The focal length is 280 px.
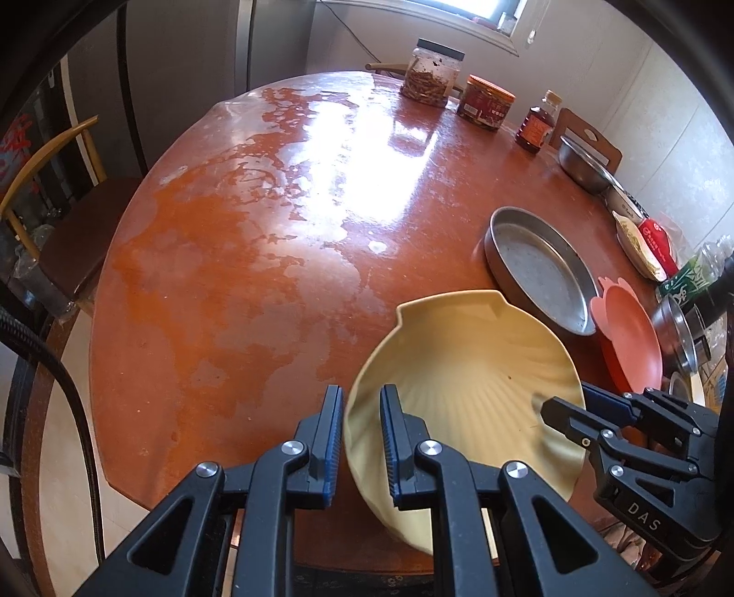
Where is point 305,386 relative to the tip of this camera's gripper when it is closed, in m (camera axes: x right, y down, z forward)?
(-0.030, -0.001, 0.007)

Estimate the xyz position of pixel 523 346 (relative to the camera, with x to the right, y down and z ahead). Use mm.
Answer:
(104, 17, 164)

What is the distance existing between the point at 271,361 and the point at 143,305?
9.5 centimetres

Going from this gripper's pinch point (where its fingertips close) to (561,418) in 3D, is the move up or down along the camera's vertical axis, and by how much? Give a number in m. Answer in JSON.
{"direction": "down", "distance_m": 0.022}

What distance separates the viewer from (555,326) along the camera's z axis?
0.168m

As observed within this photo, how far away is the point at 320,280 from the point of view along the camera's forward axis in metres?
0.170

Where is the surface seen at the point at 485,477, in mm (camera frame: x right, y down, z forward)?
(36, 47, 70)

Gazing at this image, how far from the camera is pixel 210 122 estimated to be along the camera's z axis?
0.252 meters

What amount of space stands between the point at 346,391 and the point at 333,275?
2.85 inches

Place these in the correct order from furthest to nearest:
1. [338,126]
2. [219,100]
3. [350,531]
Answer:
[219,100], [338,126], [350,531]

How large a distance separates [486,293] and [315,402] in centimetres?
11.8

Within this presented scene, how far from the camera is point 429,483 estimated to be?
6.9cm

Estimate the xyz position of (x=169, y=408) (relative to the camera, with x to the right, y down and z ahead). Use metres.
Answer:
(-0.101, 0.046, 0.115)

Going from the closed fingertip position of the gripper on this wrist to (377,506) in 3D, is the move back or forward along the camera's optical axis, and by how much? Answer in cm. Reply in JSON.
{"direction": "back", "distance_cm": 3.5}

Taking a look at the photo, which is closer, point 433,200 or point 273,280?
point 273,280

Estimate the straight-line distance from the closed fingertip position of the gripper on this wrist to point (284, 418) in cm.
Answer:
4.1

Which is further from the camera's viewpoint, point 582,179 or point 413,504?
point 582,179

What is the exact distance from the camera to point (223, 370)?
0.132m

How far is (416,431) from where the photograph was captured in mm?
92

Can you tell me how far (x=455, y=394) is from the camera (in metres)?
0.150

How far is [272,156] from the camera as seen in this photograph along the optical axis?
0.746ft

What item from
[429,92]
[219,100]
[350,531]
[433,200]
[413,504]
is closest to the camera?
[413,504]

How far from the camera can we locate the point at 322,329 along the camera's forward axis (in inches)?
6.11

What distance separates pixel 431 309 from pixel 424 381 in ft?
0.132

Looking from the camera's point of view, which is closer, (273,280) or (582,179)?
(273,280)

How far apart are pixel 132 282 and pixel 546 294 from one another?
324mm

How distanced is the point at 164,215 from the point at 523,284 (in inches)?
11.83
